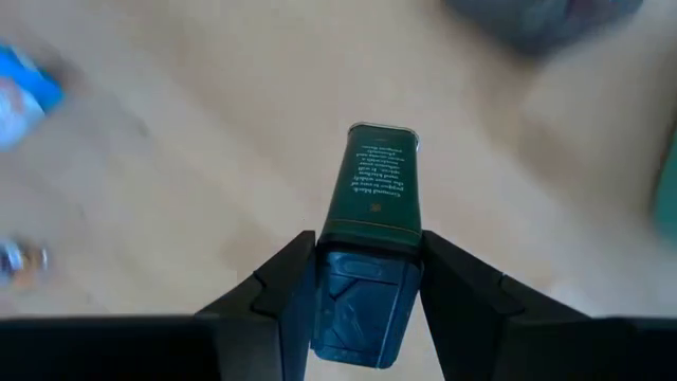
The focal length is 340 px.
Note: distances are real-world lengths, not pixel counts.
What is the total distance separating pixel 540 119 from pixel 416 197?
261 millimetres

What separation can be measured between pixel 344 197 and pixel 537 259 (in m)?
0.267

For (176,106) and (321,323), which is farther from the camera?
(176,106)

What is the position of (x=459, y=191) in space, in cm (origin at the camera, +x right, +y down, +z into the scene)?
(10.9, 0.3, 30.4)

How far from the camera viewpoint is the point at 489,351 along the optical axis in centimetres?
6.4

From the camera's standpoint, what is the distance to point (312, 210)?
301mm

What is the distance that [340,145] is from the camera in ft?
1.004

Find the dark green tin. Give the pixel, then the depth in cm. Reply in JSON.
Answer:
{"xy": [369, 196], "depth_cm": 11.0}

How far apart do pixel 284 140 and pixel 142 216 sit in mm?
141

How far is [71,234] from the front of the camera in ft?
0.973

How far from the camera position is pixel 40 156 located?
301 millimetres

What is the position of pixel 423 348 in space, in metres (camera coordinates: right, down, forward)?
(0.075, 0.138, 0.294)

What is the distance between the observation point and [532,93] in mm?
312

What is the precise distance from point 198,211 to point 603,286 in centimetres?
36.3

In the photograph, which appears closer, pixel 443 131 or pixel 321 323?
pixel 321 323

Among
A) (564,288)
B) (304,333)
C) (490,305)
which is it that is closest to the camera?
(490,305)

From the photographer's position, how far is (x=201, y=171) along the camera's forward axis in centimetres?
30.2

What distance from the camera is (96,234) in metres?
0.297
